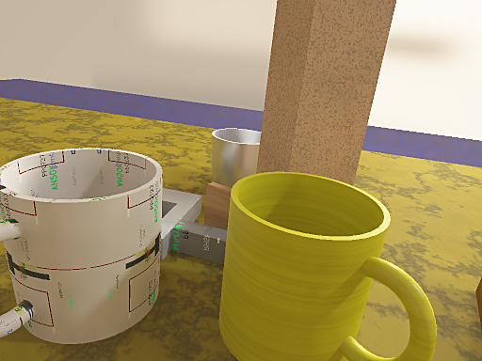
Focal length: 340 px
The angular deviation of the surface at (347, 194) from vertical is 0°.
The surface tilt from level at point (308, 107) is 90°.
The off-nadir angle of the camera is 69°.
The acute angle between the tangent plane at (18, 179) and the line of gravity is 0°.
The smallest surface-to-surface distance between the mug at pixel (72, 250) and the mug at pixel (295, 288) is 0.041 m.
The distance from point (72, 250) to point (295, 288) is 0.108 m.
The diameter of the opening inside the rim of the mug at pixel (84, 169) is 0.079 m.
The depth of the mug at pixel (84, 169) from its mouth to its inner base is 0.084 m.
